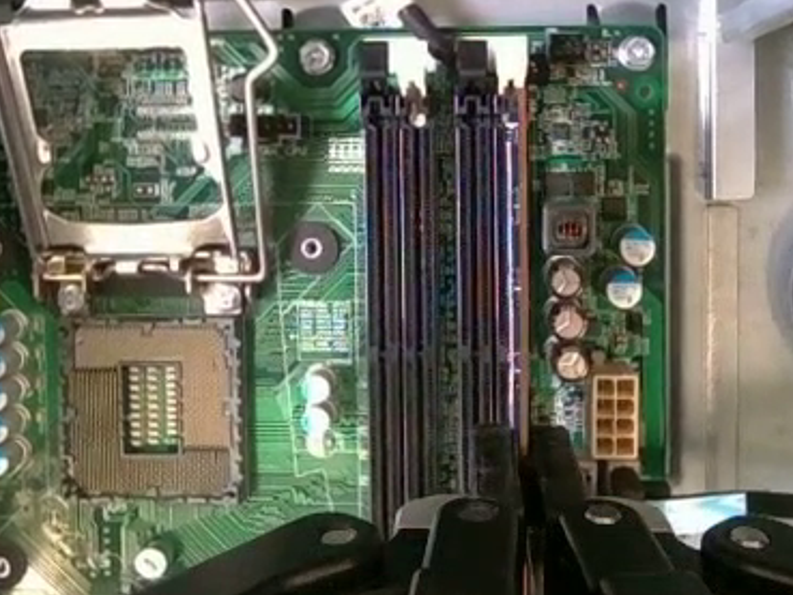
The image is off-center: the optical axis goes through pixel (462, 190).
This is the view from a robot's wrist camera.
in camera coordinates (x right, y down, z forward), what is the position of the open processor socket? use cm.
-7.1, 5.0, 19.6
